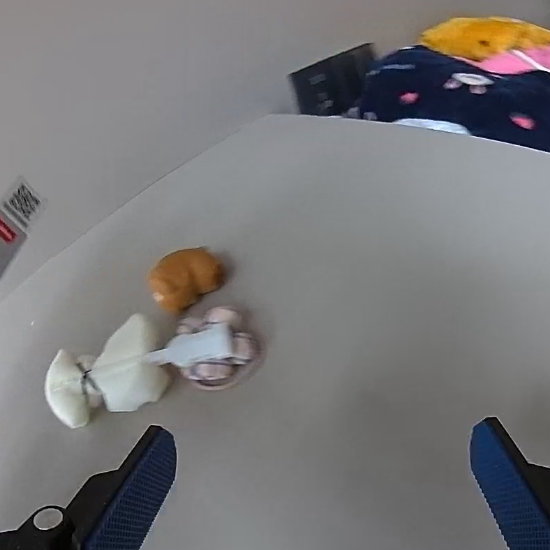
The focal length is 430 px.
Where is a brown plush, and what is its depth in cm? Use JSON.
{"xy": [186, 278], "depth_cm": 24.0}
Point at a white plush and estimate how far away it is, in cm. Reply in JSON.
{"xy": [113, 375], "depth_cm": 19.5}
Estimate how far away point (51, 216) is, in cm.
35.5
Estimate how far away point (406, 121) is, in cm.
43.2
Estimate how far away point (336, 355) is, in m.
0.204
